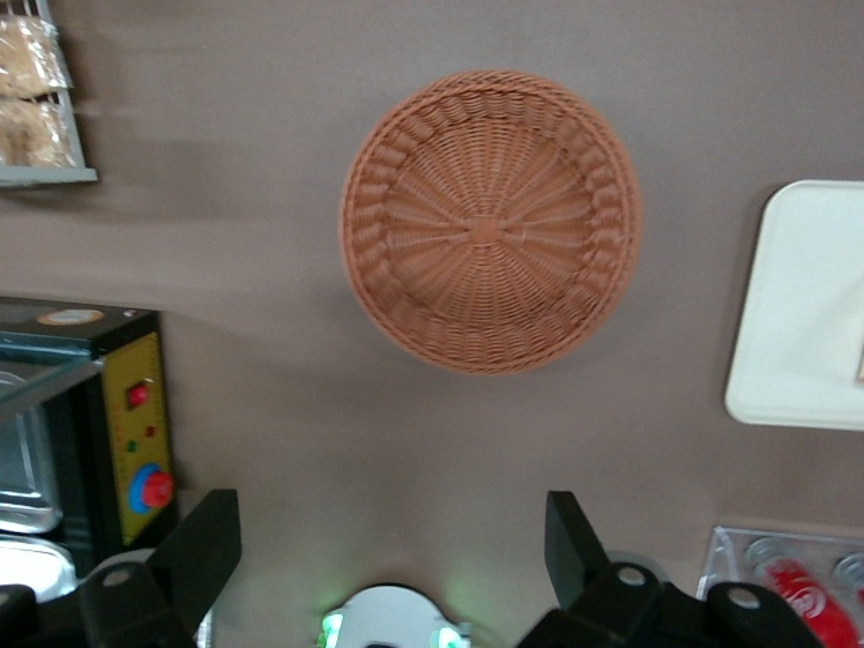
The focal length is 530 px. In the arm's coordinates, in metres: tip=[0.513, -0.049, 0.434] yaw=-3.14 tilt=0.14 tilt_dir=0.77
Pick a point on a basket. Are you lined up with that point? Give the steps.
Basket: pixel (490, 228)
Going straight down, the gripper lands at: (461, 277)
Error right in the image ≈ 0.031 m
Error up in the image ≈ 0.052 m
Image right, in the arm's axes = (cos(yaw), sin(yaw)) = (cos(-3.14), sin(-3.14)) = (-1.000, -0.002)
Image up, in the arm's axes = (-sin(yaw), cos(yaw)) = (0.002, -1.000)
Move = error right × image right + error up × image up = 0.031 × (-1.000, -0.002) + 0.052 × (0.002, -1.000) = (-0.031, -0.052) m
New position = tip + move = (0.513, -0.049) + (-0.031, -0.052) = (0.482, -0.101) m
Distance to move = √((-0.031)² + (-0.052)²) = 0.061 m
Lined up (within 0.02 m)? 0.061 ≥ 0.02, so no
